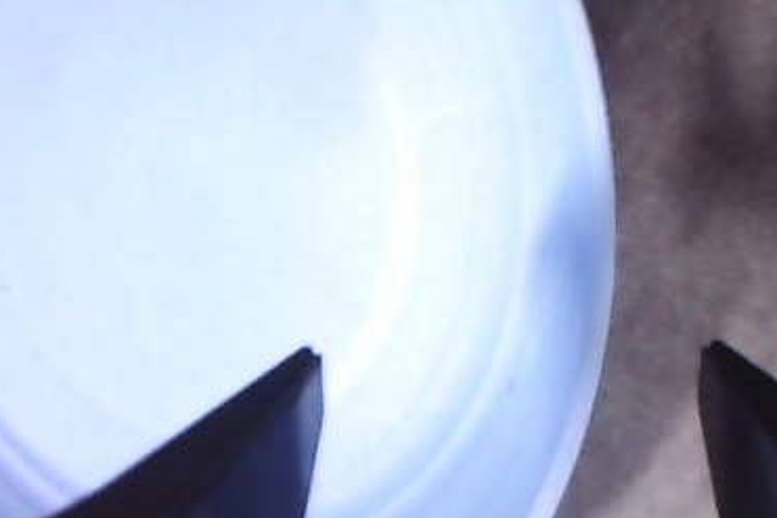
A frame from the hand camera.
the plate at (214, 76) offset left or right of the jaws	left 2.2 inches
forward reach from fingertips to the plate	2.5 inches
